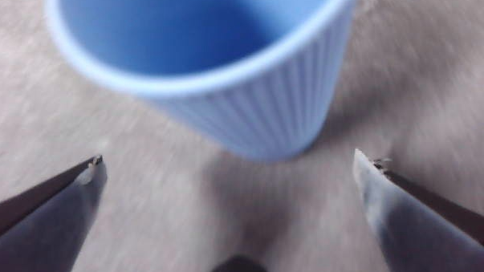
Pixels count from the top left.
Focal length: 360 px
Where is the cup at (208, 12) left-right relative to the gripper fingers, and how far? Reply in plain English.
The left-right offset of the cup at (208, 12) with respect to the end effector is 0.4 in left.
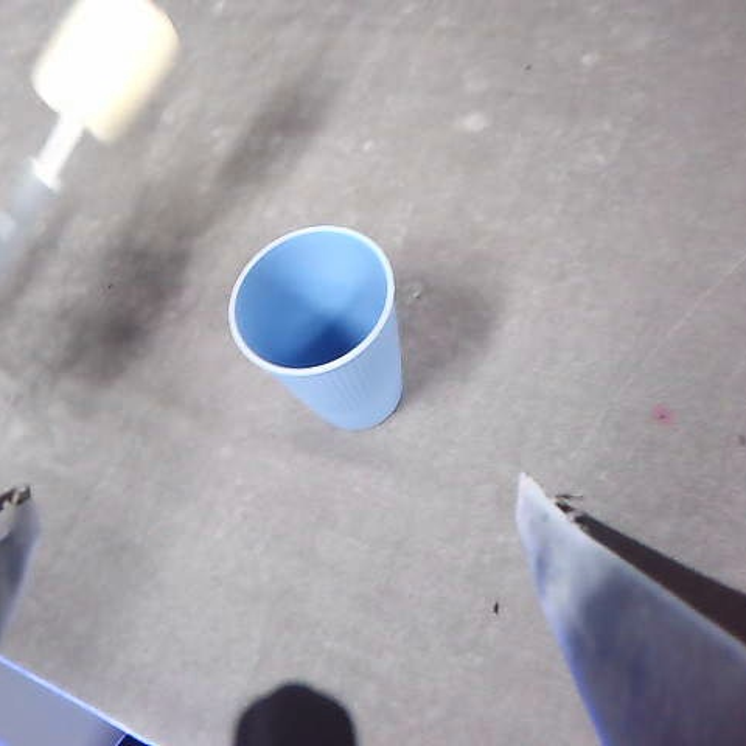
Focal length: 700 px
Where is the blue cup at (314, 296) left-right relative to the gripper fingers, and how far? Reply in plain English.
The left-right offset of the blue cup at (314, 296) with respect to the end effector is 0.7 in right.
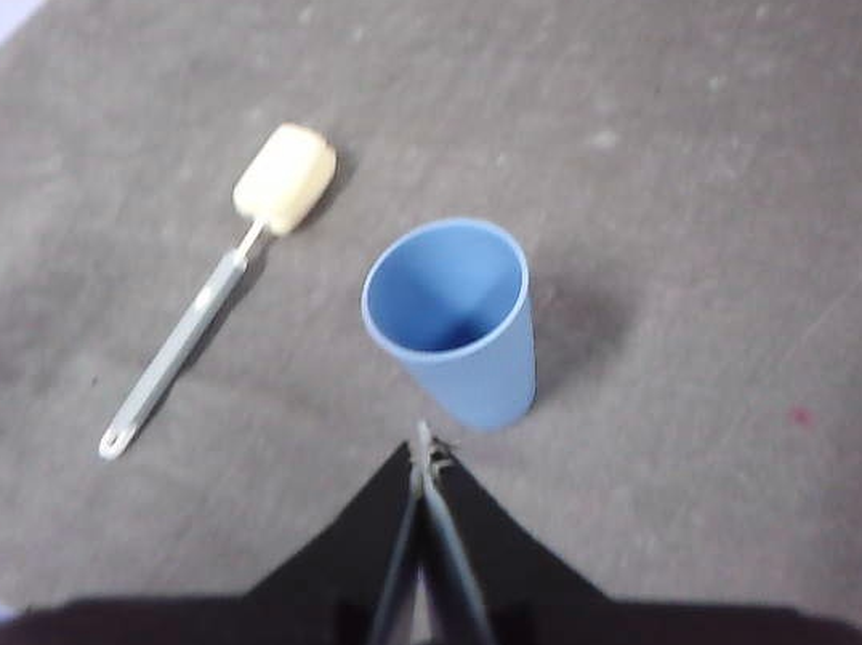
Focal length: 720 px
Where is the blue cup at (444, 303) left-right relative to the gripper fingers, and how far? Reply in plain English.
The left-right offset of the blue cup at (444, 303) with respect to the end effector is 0.5 in right.
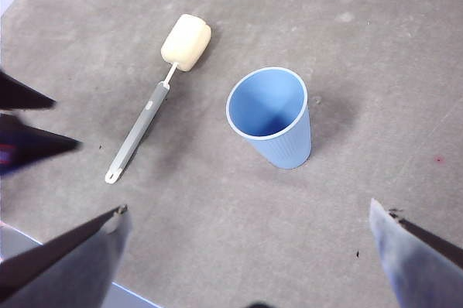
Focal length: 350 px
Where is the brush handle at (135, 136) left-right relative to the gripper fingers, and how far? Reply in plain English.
The left-right offset of the brush handle at (135, 136) with respect to the end effector is 6.6 in left.
